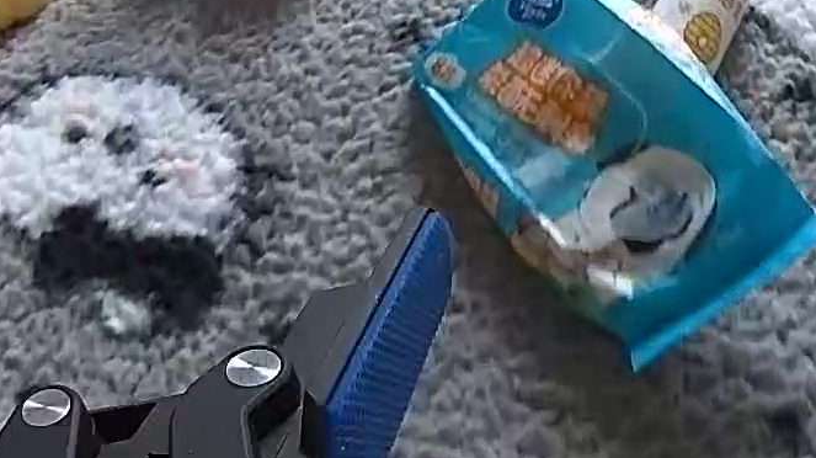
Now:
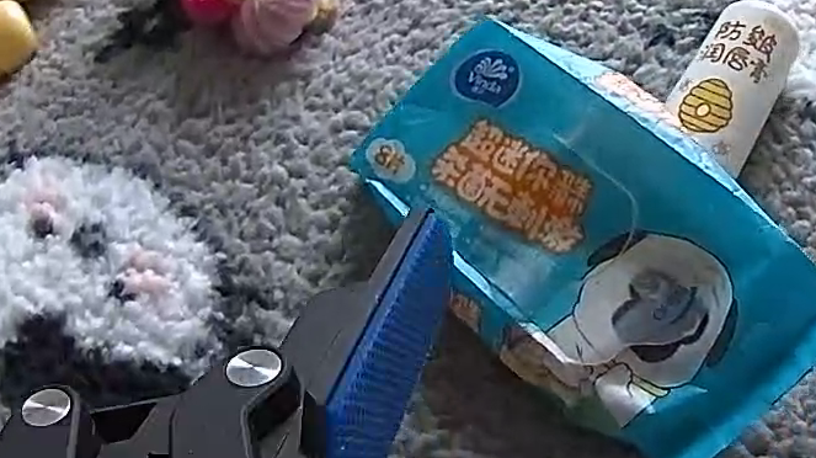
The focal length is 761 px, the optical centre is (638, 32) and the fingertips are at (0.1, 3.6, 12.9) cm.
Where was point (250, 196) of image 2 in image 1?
[270, 92]
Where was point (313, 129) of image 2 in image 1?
[325, 37]
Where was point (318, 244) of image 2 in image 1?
[331, 127]
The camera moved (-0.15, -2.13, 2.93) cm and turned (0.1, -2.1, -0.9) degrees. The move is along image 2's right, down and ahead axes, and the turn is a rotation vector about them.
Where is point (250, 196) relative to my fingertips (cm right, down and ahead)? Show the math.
Same point in image 1: (270, 92)
Lens distortion: too large to triangulate
Estimated depth ≈ 14.5 cm
Right of the camera ≈ -8.3 cm
Down from the camera ≈ 3.5 cm
Offset = (right, down, depth) - fingertips = (-8.3, 3.5, 14.5) - (0.1, 3.6, 12.9) = (-8.4, -0.1, 1.6) cm
If I closed now, would that point be between the fingertips? no
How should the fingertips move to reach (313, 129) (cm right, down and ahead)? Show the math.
Same point in image 1: (325, 37)
Lens distortion: too large to triangulate
Estimated depth ≈ 15.8 cm
Right of the camera ≈ -7.3 cm
Down from the camera ≈ 2.2 cm
Offset = (right, down, depth) - fingertips = (-7.3, 2.2, 15.8) - (0.1, 3.6, 12.9) = (-7.4, -1.4, 2.9) cm
If I closed now, would that point be between the fingertips? no
